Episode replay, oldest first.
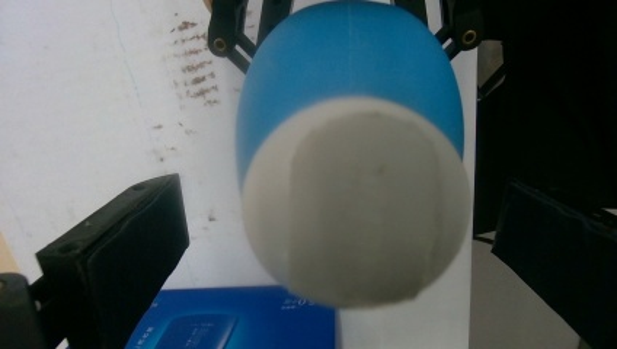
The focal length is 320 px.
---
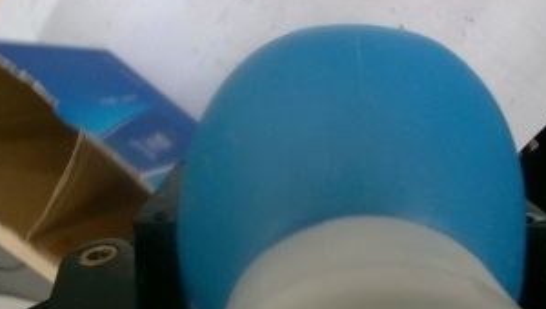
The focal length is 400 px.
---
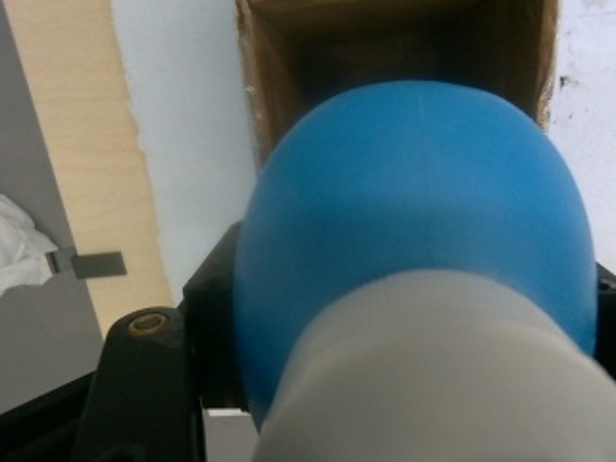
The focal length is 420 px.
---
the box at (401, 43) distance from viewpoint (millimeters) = 273
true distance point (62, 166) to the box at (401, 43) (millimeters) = 275
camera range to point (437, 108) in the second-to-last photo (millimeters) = 80
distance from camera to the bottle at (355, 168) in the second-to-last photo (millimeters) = 74
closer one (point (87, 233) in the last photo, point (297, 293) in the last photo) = point (297, 293) in the last photo
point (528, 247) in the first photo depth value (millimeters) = 96
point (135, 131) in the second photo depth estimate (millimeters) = 307
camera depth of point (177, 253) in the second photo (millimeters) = 92
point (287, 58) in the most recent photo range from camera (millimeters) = 206
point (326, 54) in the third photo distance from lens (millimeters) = 281
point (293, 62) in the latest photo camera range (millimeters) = 226
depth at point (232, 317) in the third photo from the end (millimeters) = 301
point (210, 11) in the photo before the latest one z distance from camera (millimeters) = 386
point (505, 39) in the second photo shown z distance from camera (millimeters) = 353
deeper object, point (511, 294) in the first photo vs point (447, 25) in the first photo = point (511, 294) in the first photo
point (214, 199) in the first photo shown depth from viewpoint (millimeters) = 317
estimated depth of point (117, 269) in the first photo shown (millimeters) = 78
